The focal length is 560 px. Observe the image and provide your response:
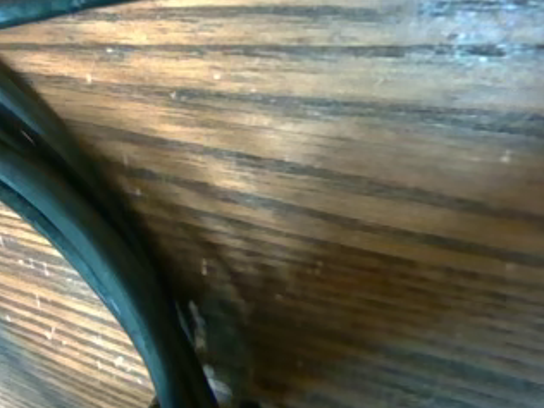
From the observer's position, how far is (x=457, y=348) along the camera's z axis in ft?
0.249

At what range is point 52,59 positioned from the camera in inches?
3.39

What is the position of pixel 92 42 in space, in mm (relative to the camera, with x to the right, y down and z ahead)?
(-27, -24, 81)

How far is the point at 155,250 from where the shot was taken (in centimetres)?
9.5

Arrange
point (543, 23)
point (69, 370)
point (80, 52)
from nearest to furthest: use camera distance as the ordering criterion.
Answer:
point (543, 23) → point (80, 52) → point (69, 370)

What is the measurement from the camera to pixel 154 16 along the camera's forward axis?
7.5 centimetres

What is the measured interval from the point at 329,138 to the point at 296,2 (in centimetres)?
1.7

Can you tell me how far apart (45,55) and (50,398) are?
0.303ft

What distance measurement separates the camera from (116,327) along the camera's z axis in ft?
0.361

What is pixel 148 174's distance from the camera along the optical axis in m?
0.088

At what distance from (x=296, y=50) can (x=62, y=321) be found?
0.083 meters

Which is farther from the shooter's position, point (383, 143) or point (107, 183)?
point (107, 183)

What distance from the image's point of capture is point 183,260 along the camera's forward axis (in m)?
0.093

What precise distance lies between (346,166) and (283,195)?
0.035ft

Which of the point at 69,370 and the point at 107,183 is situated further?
the point at 69,370

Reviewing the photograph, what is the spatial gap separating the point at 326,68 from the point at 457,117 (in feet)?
0.052

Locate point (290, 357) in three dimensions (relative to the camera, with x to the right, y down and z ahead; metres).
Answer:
(0.003, 0.025, 0.091)

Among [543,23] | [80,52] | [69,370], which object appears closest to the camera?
[543,23]

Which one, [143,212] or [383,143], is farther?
[143,212]

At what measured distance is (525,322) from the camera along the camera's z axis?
0.070 metres

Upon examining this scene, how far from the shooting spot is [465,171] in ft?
0.214

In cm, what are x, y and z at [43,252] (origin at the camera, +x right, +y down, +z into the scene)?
(-4.7, 1.0, 11.0)
